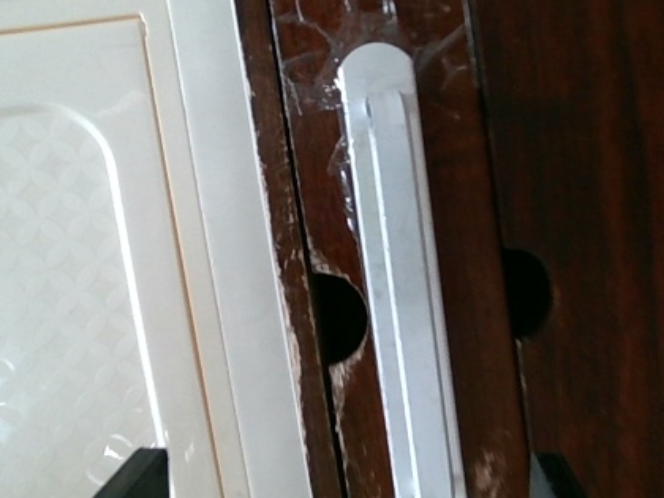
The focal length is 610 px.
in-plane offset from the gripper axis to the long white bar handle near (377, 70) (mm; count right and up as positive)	(7, 103)
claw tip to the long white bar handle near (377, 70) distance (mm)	146
